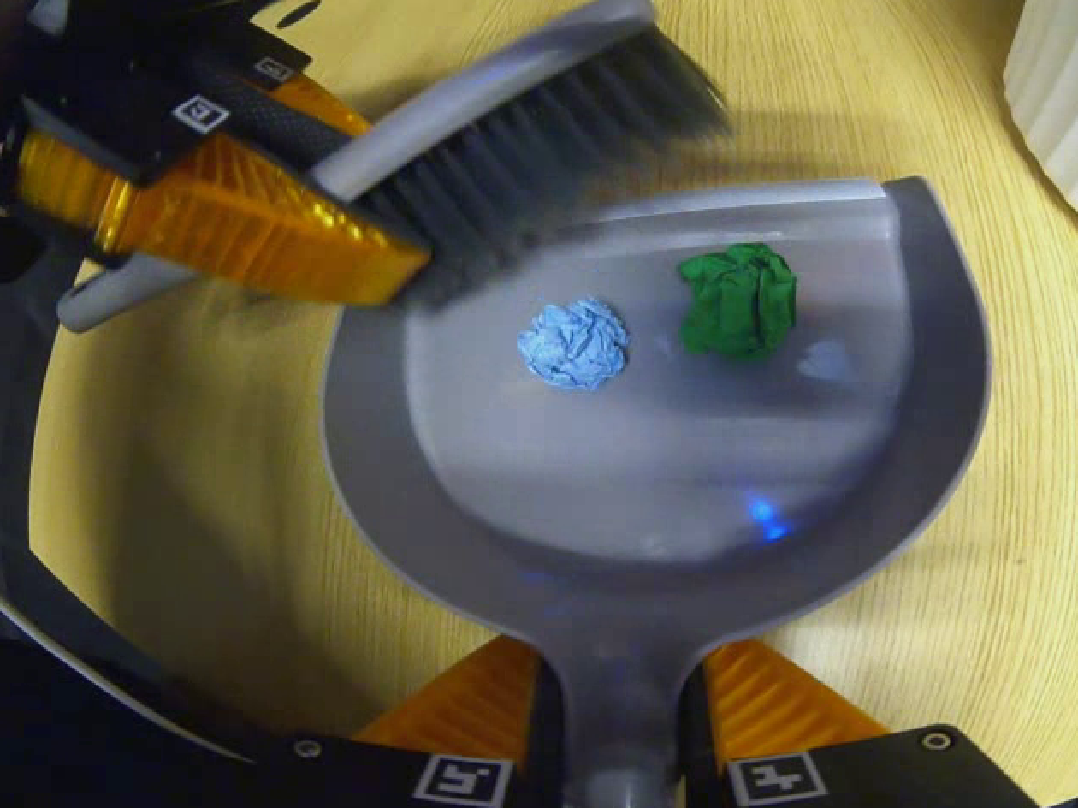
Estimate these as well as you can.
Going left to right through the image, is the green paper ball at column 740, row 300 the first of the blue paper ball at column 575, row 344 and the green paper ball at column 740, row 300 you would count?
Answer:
No.
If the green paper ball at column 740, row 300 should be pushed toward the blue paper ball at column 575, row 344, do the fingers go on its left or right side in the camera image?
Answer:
Right.
